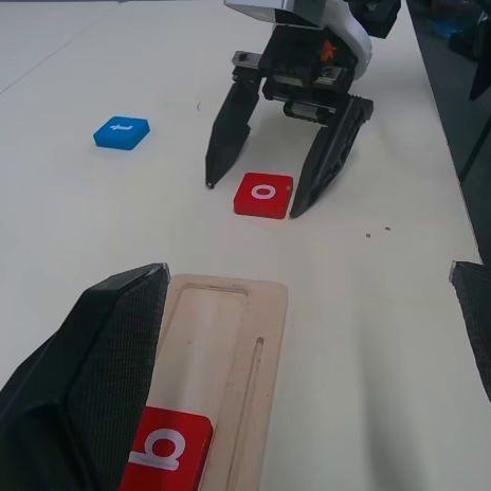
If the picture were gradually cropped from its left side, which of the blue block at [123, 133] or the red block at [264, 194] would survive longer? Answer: the red block
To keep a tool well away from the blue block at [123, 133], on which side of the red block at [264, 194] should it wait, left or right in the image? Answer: right
